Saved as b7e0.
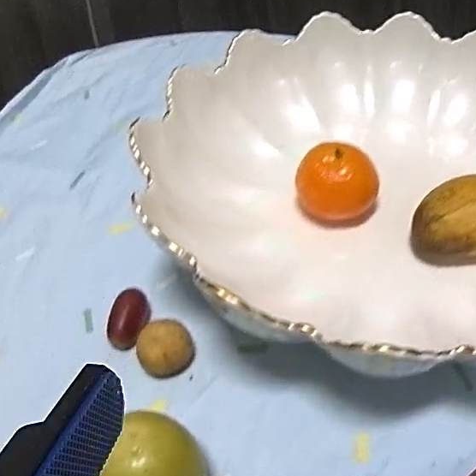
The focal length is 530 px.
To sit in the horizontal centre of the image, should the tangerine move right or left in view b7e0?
left
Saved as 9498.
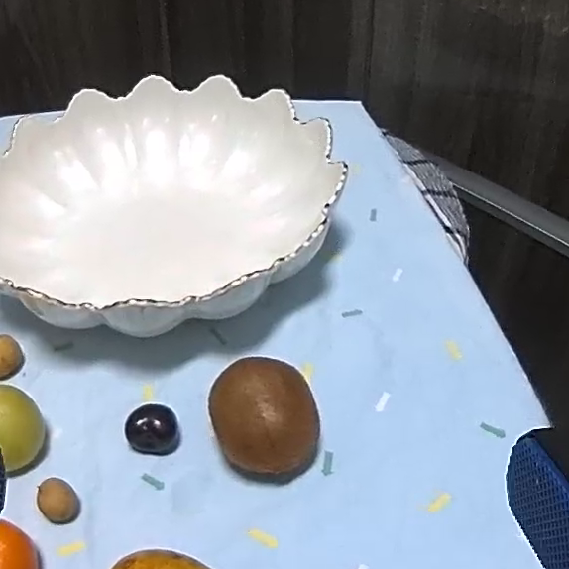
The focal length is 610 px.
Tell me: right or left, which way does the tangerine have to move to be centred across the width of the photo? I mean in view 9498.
right
